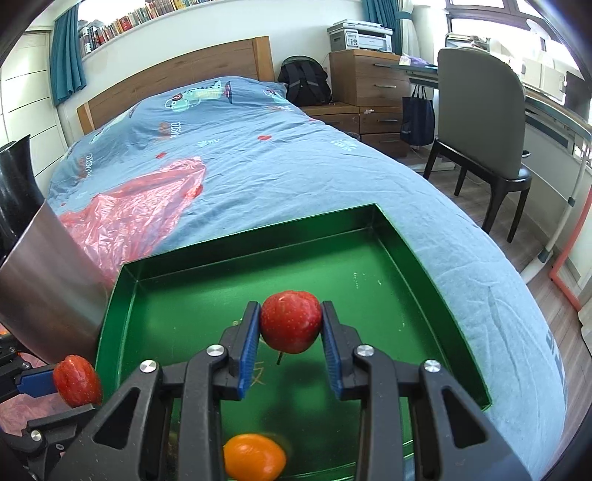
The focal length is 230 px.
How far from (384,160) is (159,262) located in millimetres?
419

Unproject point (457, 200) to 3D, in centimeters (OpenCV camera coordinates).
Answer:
(103.7, -29.2, 109.9)

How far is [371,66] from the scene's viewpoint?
1.058 metres

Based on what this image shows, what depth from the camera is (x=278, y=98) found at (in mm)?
1066

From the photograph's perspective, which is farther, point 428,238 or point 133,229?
point 133,229

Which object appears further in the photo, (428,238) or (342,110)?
(342,110)

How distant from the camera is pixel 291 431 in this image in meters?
0.118

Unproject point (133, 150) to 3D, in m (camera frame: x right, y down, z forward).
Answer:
(-0.706, -0.446, 0.786)

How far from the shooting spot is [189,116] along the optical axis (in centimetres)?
90.5

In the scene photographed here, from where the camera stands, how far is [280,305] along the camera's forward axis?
105 millimetres

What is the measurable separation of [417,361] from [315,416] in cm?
8.7

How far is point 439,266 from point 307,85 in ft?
5.001

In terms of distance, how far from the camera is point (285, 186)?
0.340 meters

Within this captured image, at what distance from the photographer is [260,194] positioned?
0.330 m

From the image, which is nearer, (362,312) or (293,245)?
(362,312)

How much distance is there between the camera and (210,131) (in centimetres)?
76.1

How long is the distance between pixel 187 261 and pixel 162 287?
0.042 meters

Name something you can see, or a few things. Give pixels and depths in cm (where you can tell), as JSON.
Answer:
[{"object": "tray", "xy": [237, 255], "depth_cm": 23.7}, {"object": "bed", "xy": [259, 155], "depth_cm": 46.4}, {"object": "red plastic bag", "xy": [148, 207]}]
